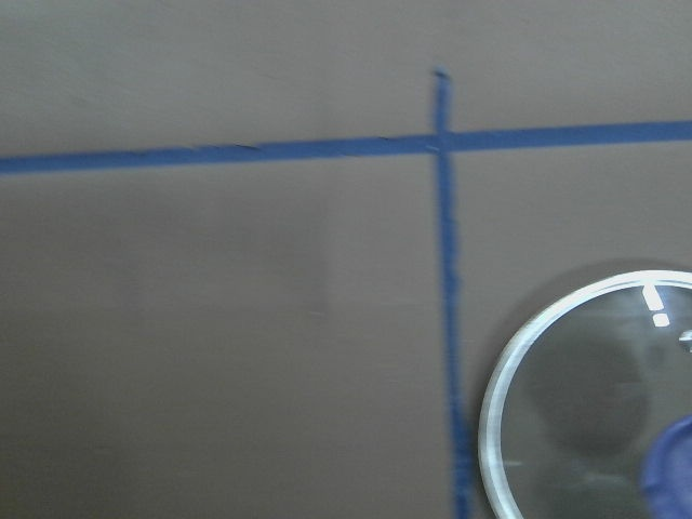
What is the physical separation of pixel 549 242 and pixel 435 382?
0.307 ft

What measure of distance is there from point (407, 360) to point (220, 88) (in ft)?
0.583

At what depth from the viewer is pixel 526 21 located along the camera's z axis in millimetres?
257

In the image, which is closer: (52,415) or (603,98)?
(603,98)

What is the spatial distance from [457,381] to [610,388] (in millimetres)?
77

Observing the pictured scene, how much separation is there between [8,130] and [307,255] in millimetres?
186

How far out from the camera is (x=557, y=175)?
0.258 metres

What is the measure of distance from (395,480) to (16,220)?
25.6 cm

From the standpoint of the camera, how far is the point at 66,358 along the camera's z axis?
0.929 ft

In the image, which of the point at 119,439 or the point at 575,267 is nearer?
the point at 575,267

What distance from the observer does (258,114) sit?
0.271 metres

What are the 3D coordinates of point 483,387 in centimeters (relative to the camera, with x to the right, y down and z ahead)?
(7.2, 6.5, 26.3)

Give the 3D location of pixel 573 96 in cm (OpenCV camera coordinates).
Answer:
(11.6, -8.5, 25.6)

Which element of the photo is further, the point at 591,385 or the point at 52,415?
the point at 52,415

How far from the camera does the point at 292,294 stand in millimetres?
272

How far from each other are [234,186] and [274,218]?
2.8cm

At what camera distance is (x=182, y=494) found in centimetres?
27.9

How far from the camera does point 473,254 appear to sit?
263mm

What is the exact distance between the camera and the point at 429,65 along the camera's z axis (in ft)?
0.860

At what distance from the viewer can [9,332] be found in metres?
0.286

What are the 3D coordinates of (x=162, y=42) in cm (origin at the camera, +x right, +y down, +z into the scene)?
(-10.0, -12.0, 27.5)
